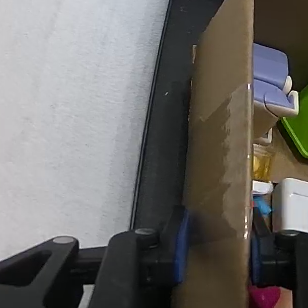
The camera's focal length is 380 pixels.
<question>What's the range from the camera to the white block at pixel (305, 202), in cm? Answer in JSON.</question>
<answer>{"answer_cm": 19.6}</answer>
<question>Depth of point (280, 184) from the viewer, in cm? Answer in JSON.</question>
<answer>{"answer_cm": 20.3}</answer>
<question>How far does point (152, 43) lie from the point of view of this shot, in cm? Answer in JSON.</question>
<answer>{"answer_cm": 24.0}</answer>
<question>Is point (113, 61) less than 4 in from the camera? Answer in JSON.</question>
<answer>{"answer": false}</answer>
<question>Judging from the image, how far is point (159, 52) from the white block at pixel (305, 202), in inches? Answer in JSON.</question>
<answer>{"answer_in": 4.7}</answer>
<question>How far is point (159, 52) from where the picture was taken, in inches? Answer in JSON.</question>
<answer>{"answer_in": 8.2}</answer>
